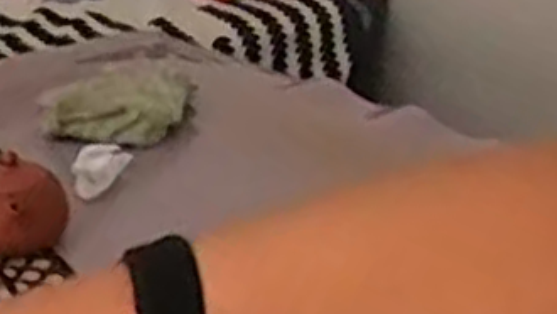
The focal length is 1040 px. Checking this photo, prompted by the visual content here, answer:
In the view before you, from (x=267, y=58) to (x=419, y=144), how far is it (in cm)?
76.4

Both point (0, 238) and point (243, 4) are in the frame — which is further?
point (243, 4)

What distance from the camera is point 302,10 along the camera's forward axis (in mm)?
1943

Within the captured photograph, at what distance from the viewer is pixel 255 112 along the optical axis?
3.648ft

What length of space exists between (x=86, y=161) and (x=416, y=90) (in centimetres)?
154.0

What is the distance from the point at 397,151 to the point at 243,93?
0.182 metres

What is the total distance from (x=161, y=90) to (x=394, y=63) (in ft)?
3.979

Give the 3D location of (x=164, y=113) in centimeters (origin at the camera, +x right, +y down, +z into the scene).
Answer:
(-11.3, -4.3, 102.4)

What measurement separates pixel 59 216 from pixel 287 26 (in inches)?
45.93

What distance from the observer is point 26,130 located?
113.1 centimetres

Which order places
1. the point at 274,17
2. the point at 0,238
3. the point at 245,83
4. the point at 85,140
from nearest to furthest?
the point at 0,238, the point at 85,140, the point at 245,83, the point at 274,17

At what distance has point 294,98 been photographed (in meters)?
1.134

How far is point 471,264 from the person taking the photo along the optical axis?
0.326m

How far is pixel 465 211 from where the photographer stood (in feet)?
1.069

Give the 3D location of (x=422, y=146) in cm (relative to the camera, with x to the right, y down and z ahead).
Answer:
(15.0, -1.2, 109.0)

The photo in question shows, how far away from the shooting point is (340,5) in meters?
2.005

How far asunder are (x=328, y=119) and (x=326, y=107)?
0.065 feet

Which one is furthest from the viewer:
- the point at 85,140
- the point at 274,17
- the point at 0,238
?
the point at 274,17

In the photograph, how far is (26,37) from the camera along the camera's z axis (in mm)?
1611

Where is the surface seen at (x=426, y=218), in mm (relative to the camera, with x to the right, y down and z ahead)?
(46, 19, 327)

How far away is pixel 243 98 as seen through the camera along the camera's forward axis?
1136 mm

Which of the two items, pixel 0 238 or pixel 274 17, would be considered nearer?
pixel 0 238
